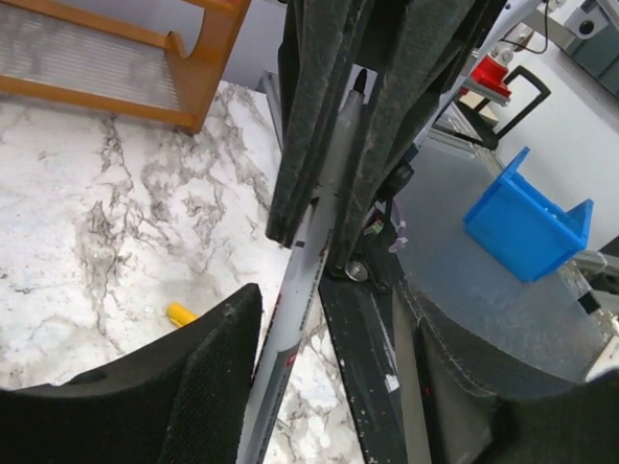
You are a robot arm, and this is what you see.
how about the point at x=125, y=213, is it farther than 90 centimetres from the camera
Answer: Nope
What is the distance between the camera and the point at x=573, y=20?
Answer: 75 centimetres
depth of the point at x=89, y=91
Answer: 50 centimetres
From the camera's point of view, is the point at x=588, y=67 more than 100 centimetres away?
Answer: Yep
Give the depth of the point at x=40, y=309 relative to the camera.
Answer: 33 centimetres
